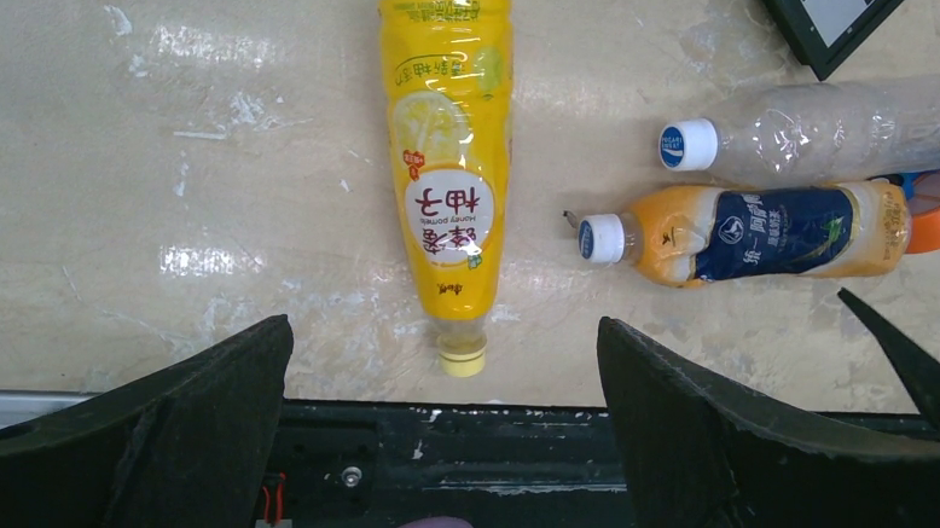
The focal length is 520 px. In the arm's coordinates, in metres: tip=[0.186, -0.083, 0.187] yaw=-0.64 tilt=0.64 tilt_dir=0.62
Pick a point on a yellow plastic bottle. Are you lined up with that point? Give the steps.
Yellow plastic bottle: at (447, 33)
Going straight down, the gripper lands at: (396, 225)
Gap right in the picture ≈ 0.021 m
Gap up in the picture ≈ 0.096 m
Picture right, in the arm's axes = (cos(yaw), sin(yaw)) = (cos(-0.64), sin(-0.64)) = (0.802, -0.597)
Picture up, in the arm's axes = (-sin(yaw), cos(yaw)) = (0.597, 0.802)
Move = gap right × picture right + gap up × picture up = 0.021 × (0.802, -0.597) + 0.096 × (0.597, 0.802) = (0.074, 0.064) m
New position = tip + move = (0.186, -0.083) + (0.074, 0.064) = (0.260, -0.019) m
Distance to move = √(0.074² + 0.064²) = 0.098 m
Lined up (within 0.02 m)? 0.098 ≥ 0.02, so no
